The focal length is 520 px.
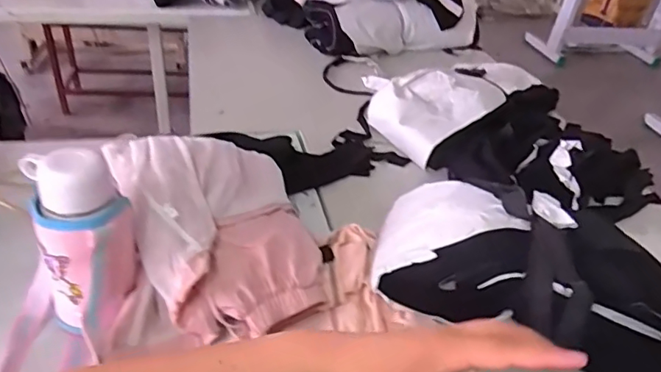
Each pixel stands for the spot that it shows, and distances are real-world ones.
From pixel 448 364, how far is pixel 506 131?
0.686m

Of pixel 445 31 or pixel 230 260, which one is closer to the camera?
pixel 230 260

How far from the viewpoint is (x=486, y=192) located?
2.243 feet

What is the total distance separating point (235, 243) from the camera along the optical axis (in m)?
0.624

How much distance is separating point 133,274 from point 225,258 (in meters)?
0.102

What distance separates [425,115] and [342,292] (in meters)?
0.442

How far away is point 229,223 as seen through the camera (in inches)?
25.58

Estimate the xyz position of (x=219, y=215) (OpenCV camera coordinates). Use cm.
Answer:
(-13.8, 3.6, 64.5)

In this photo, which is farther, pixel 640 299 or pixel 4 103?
pixel 4 103

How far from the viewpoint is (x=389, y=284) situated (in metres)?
0.637

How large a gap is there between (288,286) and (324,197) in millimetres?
293

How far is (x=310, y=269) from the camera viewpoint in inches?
24.79

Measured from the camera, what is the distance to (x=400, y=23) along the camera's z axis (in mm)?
1404

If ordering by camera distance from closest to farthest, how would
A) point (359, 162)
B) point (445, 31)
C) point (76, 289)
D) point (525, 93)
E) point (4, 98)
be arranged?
point (76, 289) → point (359, 162) → point (525, 93) → point (445, 31) → point (4, 98)

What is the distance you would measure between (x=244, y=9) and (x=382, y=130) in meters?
0.829

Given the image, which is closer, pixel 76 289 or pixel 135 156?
pixel 76 289

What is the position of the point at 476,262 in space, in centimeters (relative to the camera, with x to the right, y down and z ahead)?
(17.4, 9.2, 62.0)

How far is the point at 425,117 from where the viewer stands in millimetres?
956

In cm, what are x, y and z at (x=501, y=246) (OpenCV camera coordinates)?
(20.2, 7.2, 61.3)

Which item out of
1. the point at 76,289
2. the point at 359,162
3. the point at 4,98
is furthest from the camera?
the point at 4,98

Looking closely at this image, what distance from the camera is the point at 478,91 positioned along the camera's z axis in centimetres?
100.5

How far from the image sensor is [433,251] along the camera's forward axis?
2.023 ft

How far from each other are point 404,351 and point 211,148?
0.474 metres
